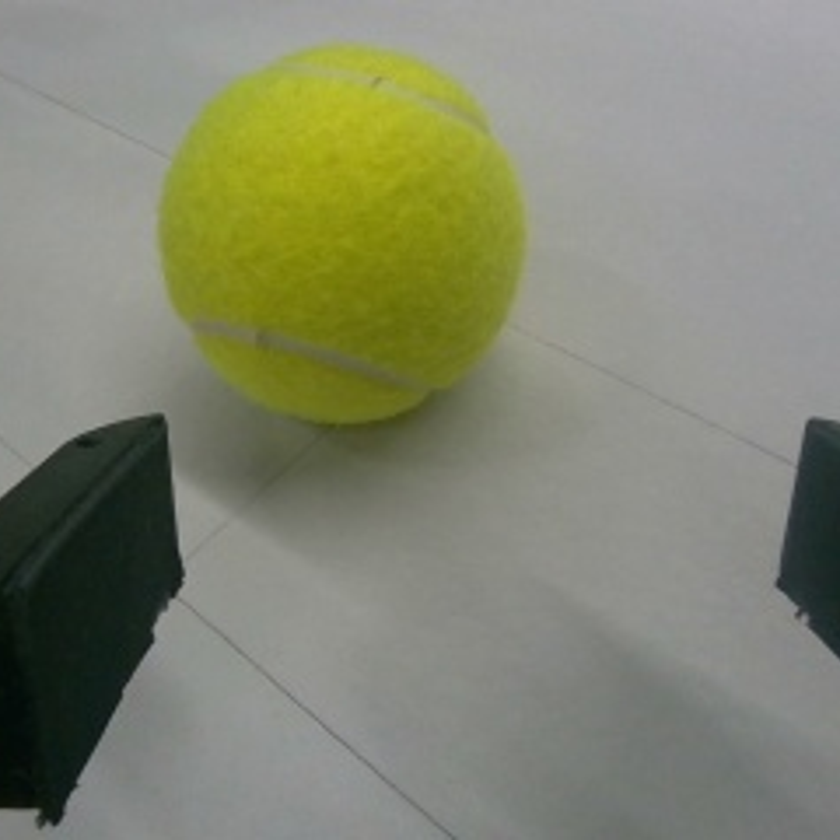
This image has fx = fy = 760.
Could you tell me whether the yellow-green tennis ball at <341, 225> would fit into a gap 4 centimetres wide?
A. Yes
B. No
B. No
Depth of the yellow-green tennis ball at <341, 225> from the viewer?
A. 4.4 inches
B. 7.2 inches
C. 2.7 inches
A. 4.4 inches
